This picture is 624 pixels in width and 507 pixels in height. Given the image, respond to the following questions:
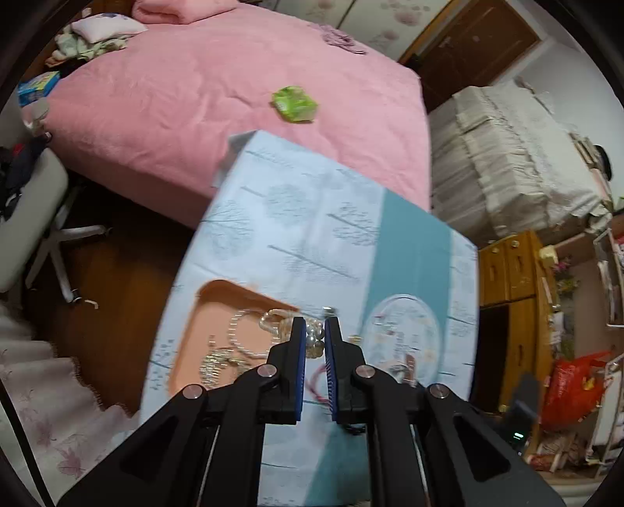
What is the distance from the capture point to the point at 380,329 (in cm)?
39.9

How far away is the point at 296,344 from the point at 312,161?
432 mm

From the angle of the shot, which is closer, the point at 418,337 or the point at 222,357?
the point at 222,357

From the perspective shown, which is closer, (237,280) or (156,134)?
(237,280)

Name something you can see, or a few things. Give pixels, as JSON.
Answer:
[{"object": "office chair", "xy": [35, 218]}, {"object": "pearl necklace", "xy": [314, 338]}, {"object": "peach tray", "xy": [187, 343]}]

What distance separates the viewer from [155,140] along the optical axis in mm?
487

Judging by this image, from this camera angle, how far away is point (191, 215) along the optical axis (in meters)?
0.65

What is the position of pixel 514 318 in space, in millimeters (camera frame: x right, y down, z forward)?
(893, 235, 752)

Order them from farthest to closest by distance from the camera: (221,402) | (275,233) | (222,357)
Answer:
1. (275,233)
2. (222,357)
3. (221,402)

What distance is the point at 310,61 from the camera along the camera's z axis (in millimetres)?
827

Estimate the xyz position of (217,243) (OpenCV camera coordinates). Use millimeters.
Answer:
(-141, -33, 342)

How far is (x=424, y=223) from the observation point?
1.717 ft

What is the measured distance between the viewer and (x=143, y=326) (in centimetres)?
77.9

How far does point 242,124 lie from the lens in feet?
1.92

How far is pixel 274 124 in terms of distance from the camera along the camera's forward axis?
0.61 m

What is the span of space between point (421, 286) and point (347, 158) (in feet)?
1.45

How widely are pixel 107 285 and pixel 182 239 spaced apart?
413 mm

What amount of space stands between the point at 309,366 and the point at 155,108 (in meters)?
0.80
